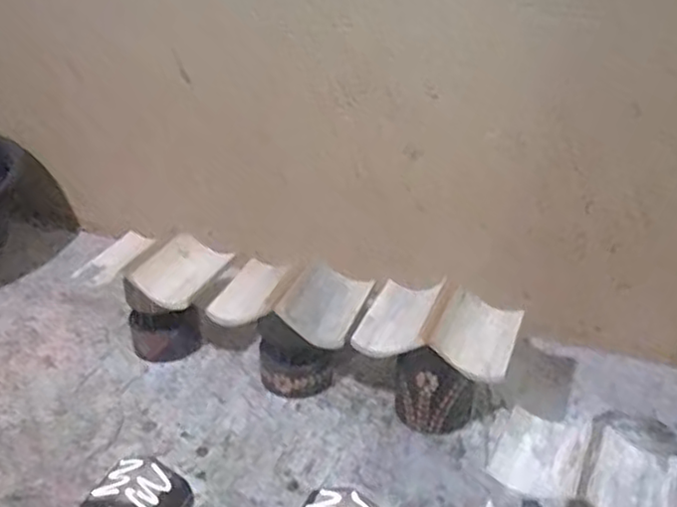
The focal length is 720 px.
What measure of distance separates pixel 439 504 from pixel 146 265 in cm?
40.9

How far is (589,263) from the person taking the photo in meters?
0.832

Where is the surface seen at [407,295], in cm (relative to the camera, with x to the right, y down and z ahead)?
(7.3, 4.5, 75.3)

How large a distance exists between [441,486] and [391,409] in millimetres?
108

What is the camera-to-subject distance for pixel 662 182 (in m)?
0.766

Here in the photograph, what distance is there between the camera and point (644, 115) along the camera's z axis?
2.495 ft

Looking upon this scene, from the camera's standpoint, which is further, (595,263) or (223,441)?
(595,263)

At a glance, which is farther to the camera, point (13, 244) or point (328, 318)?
point (13, 244)

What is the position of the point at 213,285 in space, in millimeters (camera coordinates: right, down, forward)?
(-137, 35, 782)

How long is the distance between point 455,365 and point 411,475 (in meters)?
0.123

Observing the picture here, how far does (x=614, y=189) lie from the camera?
79.8 centimetres

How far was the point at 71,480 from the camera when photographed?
0.634 m

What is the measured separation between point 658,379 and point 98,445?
596 mm

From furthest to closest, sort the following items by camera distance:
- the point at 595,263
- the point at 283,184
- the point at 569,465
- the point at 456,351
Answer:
the point at 283,184, the point at 595,263, the point at 456,351, the point at 569,465

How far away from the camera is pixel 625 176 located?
78.7cm

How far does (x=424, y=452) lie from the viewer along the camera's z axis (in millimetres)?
707

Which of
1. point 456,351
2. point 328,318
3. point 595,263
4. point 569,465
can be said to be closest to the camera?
point 569,465

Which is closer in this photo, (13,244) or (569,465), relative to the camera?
(569,465)

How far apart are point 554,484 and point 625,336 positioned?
35.8cm

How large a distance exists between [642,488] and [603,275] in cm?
34.9

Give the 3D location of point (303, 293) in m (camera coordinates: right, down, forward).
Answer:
(-0.037, 0.042, 0.746)

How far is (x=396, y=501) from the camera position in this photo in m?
0.653

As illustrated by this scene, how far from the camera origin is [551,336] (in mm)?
873
